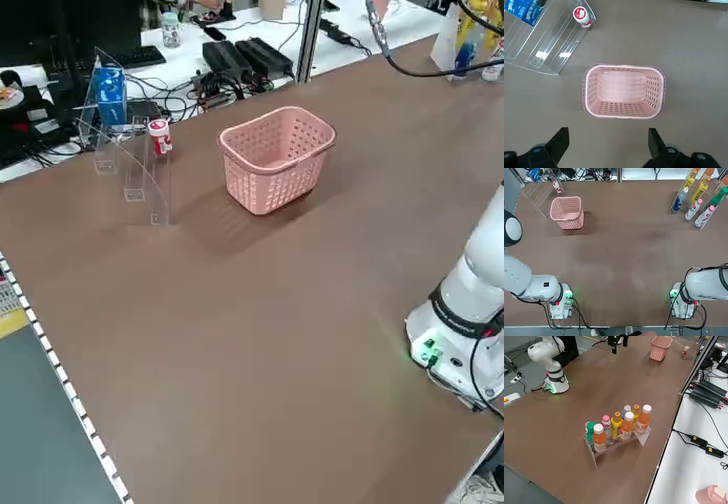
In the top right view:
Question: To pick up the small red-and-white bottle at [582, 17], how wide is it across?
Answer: 0.053 m.

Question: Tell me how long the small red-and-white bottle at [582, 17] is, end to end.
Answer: 0.086 m.

